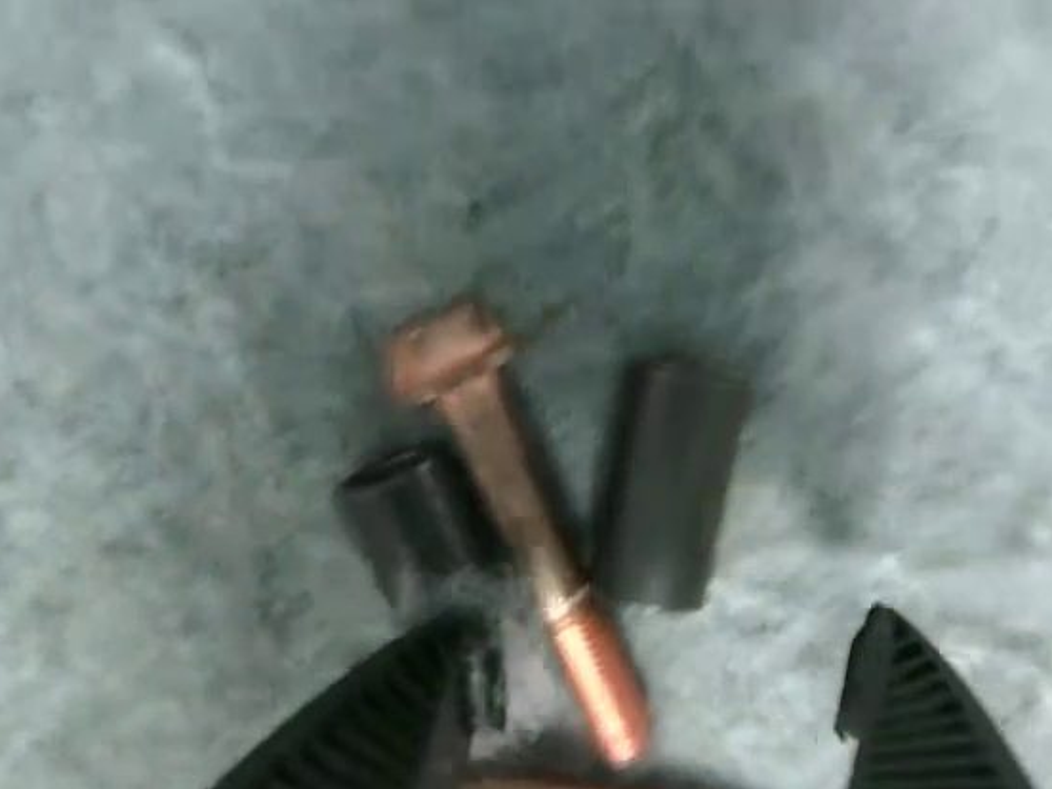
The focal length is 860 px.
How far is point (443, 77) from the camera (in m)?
0.116
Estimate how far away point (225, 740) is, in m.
0.138
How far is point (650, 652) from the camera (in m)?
0.137
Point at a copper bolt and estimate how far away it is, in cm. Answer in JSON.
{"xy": [448, 355], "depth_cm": 11.8}
